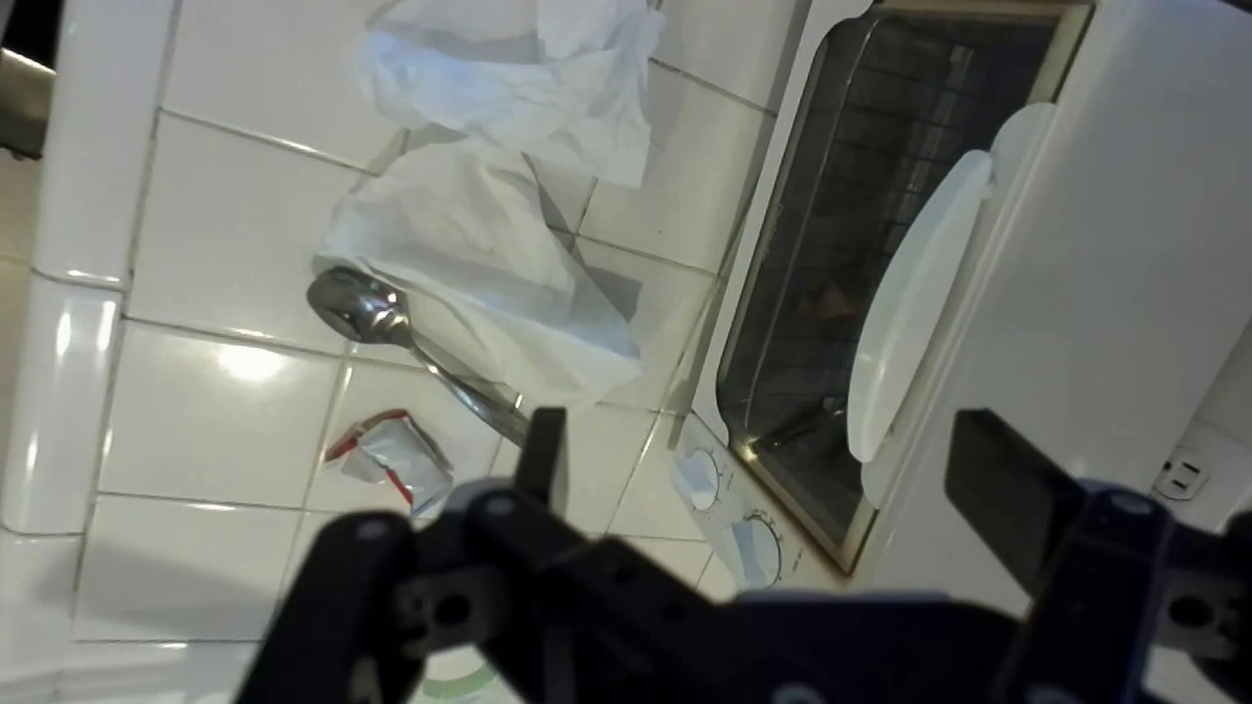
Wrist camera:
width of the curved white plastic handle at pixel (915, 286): 2.7 centimeters
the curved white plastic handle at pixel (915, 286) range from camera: 29.4 centimeters
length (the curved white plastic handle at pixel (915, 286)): 14.0 centimeters
